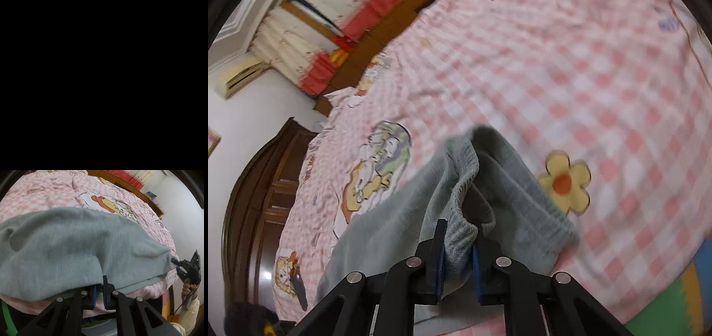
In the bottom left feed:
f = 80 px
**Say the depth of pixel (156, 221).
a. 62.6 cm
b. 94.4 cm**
a.

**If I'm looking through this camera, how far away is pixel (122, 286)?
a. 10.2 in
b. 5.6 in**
b.

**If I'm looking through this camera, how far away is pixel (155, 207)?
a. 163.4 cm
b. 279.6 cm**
a.

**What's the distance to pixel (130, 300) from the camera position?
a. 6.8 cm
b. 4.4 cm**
a.

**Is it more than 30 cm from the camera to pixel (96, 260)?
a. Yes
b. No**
b.

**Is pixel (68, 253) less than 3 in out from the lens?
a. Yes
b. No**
b.

